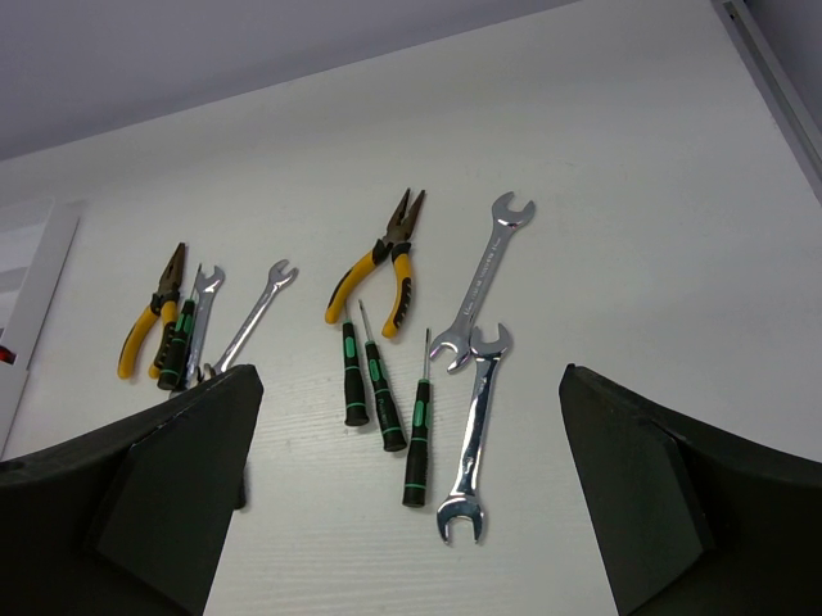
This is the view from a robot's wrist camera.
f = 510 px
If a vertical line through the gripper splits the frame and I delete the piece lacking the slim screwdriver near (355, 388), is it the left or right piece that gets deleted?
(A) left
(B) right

(B)

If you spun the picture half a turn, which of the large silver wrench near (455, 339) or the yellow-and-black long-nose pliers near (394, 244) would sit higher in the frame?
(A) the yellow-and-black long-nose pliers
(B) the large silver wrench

(B)

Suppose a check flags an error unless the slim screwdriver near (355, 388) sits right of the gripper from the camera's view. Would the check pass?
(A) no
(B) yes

(A)

